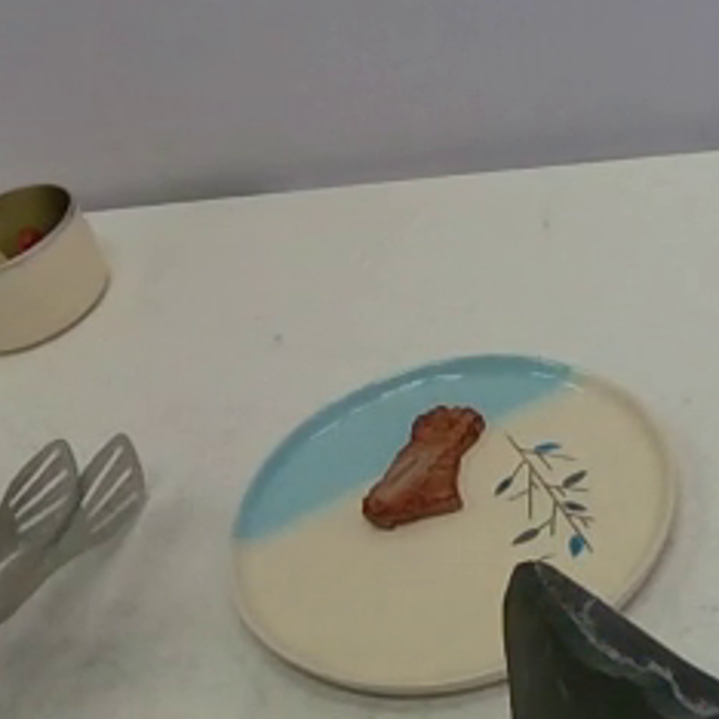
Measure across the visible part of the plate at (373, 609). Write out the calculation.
Physical size: about 21.1 cm
Edge pixels: (263, 638), (637, 401)
Size in pixels = sqrt((637 - 263)^2 + (638 - 401)^2) = 443 px
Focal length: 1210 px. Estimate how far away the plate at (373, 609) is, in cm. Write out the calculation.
Distance = focal length * physical size / size in pixels = 1210 * 21.1 / 443 = 57.6 cm
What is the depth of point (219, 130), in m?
0.86
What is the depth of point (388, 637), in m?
0.51
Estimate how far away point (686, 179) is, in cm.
71.3
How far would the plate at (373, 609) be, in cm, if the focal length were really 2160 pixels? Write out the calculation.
Distance = focal length * physical size / size in pixels = 2160 * 21.1 / 443 = 102.9 cm
